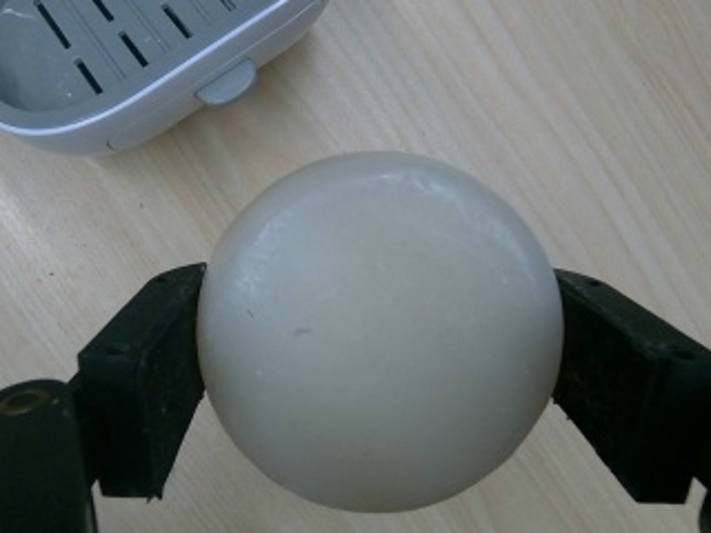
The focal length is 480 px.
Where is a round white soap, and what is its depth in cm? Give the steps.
Location: (383, 329)
Endpoints: (198, 332), (561, 332)
Size in the image = 561 - 198 = 363 px
Actual size: about 6.2 cm
Distance from the camera = focal length * actual size / size in the image = 480 * 6.2 / 363 = 8.2 cm
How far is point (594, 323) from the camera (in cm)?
7.9
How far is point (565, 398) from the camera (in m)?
0.088
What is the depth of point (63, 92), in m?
0.144
